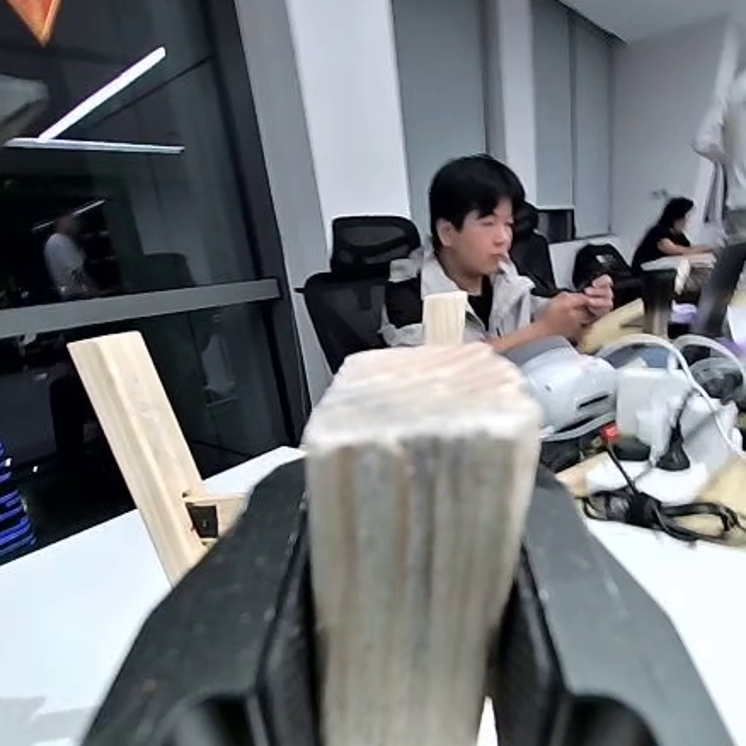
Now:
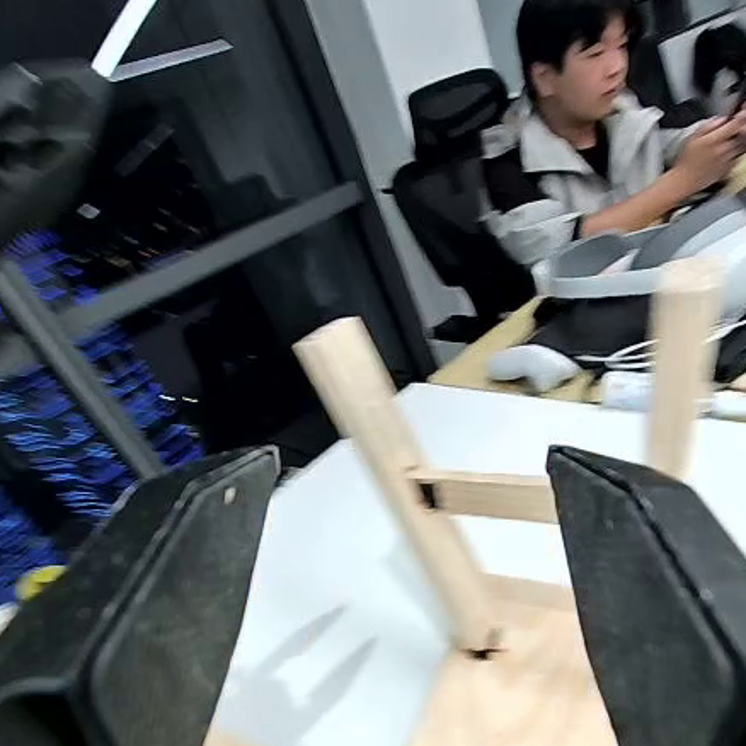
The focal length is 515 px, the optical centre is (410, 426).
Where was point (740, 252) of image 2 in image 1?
[563, 376]
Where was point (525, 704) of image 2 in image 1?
hidden
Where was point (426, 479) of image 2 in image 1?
moved
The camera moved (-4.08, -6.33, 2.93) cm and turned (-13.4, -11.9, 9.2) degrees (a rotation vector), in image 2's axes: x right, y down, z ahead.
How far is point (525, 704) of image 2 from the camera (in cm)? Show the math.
In image 1: hidden, so can't triangulate
Estimated depth ≈ 30.2 cm
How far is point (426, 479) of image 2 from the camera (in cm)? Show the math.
In image 1: it moved, so can't triangulate
Estimated depth ≈ 27.7 cm
